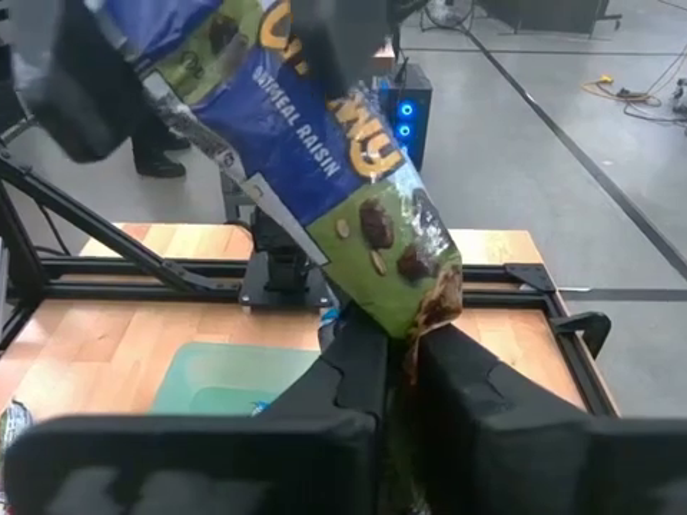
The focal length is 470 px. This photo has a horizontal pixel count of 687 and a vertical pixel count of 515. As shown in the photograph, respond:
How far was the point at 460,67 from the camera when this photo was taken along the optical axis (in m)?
4.45

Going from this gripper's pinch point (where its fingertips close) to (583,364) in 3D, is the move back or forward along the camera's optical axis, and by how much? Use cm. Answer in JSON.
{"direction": "forward", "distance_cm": 45.4}

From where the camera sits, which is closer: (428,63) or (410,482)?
(410,482)

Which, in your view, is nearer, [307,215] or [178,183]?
[307,215]

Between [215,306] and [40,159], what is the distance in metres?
2.81

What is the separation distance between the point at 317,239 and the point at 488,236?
2.445 feet

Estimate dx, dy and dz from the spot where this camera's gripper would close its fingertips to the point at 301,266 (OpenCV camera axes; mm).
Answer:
(-68, -5, 519)

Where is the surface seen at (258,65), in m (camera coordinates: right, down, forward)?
(-0.014, -0.032, 0.077)

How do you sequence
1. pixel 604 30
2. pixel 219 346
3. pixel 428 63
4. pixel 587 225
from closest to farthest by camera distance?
1. pixel 219 346
2. pixel 587 225
3. pixel 428 63
4. pixel 604 30

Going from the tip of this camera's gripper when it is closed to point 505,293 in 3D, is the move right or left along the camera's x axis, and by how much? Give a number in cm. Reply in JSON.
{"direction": "right", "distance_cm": 22.1}

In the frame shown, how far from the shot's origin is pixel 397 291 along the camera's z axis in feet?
0.29

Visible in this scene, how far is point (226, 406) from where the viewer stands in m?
0.53

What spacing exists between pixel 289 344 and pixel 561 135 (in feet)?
10.74

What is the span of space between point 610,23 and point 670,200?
12.016 feet

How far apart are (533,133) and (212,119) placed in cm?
358.4

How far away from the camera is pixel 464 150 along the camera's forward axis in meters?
3.04

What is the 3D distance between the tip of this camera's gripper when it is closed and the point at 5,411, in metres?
0.55

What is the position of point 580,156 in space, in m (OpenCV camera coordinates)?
(1.557, -0.663, 2.996)

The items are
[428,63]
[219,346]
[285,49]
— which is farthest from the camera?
[428,63]

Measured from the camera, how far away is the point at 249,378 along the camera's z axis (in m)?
0.54

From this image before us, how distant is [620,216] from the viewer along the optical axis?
2438 millimetres

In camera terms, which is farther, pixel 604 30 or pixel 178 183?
pixel 604 30

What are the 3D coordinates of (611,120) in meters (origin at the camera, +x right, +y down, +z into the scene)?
(2.047, -1.042, 3.464)

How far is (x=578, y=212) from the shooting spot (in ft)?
8.11

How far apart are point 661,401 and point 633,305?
48.7 cm

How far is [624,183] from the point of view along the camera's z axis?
273.4cm

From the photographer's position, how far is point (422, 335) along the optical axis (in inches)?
3.48
